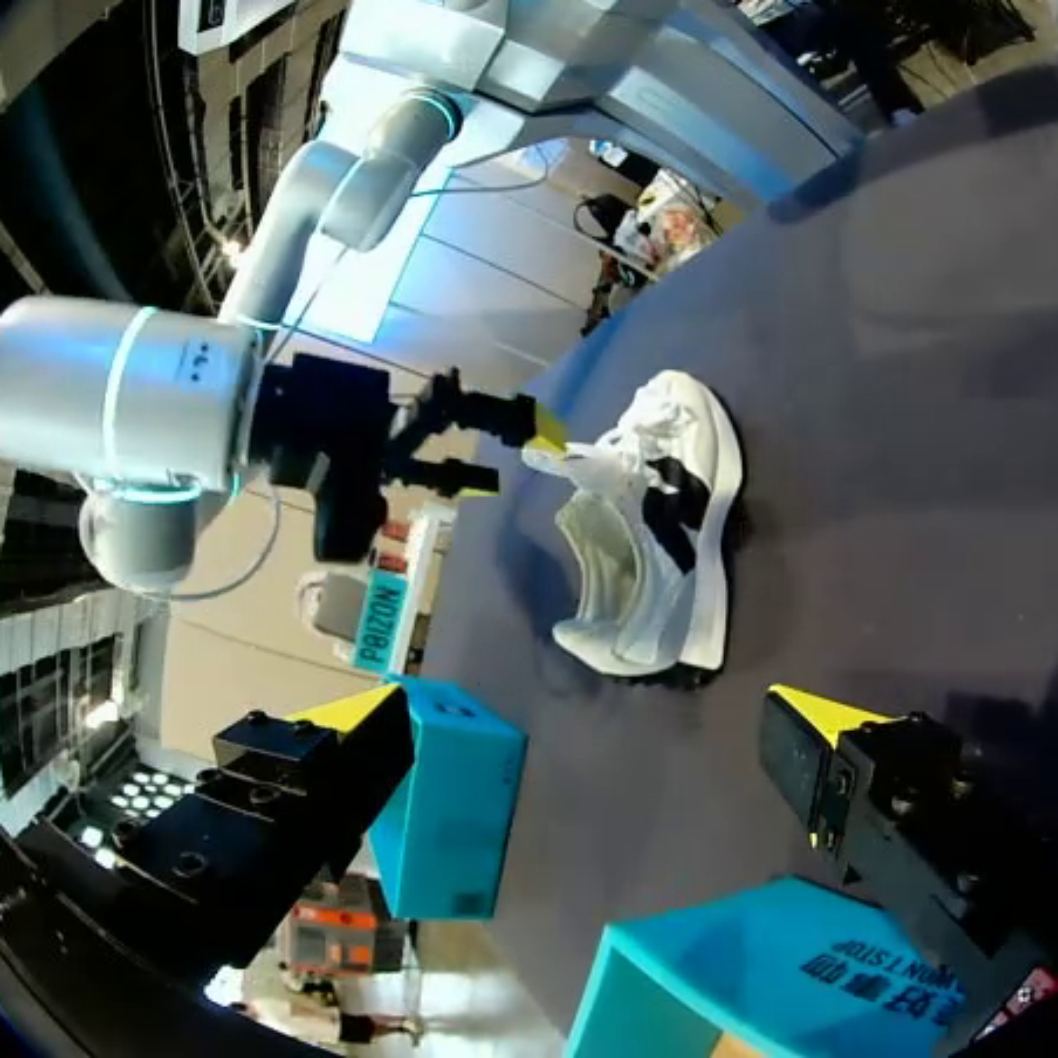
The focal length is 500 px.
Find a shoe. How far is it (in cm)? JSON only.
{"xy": [642, 520], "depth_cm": 35.8}
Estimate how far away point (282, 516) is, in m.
2.089
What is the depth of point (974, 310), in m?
0.239
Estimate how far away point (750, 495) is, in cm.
39.4
